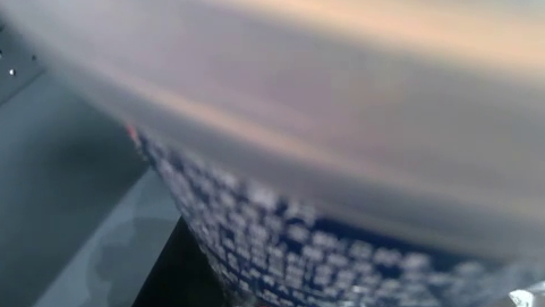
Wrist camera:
Guess how far pixel (35, 282) is from the lens. (in meters) A rough figure will do.
=> Roughly 0.23m from the viewpoint.
From where this photo was taken, how far away is pixel (49, 156) (meters)? A rough figure will do.
=> The camera is 0.29m from pixel (49, 156).
Next: pixel (45, 229) or pixel (5, 135), which is closer to the camera?
=> Pixel (45, 229), I think.
Pixel (53, 185) — depth (meters)? A rough figure will do.
=> It's roughly 0.28m from the lens.
